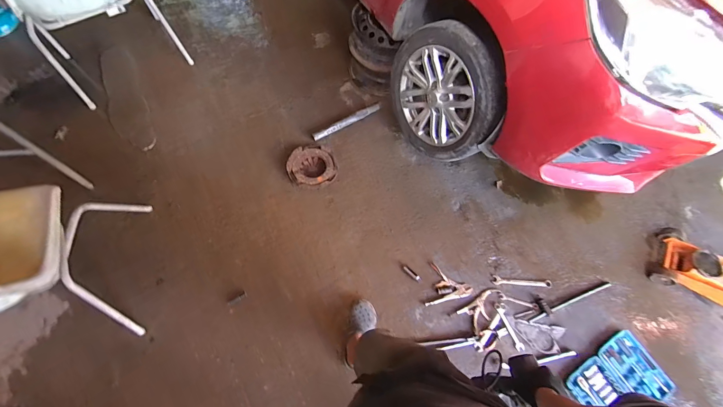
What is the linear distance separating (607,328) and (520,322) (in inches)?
15.68

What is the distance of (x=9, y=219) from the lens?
111.5 cm

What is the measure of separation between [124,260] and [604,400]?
2039 mm

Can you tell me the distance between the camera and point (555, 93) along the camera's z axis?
49.75 inches

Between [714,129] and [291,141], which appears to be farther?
[291,141]

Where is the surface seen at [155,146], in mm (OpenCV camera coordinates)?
(-1042, -287, 1649)

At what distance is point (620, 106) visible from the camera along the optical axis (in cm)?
90.4

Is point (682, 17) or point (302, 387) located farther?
point (302, 387)

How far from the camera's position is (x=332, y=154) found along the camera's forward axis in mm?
1630

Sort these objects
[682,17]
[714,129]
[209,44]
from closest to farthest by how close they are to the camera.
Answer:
[682,17], [714,129], [209,44]

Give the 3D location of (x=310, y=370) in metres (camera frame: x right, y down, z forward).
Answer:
(-0.202, 0.668, 1.304)

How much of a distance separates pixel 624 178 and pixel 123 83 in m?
2.408

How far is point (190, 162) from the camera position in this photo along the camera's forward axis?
1.638 metres

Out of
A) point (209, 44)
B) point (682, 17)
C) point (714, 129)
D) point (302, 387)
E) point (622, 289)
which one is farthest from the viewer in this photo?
point (209, 44)

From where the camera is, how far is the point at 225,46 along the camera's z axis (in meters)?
1.905

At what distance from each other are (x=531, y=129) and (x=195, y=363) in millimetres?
1705

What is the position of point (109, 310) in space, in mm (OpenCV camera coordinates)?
(-906, 384, 1169)

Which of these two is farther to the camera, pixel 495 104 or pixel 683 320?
pixel 683 320

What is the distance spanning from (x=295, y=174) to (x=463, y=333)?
104.5 centimetres

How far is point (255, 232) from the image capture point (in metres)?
1.475

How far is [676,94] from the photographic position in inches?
34.58

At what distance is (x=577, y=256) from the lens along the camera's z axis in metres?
1.525

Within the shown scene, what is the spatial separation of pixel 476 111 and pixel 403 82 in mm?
411
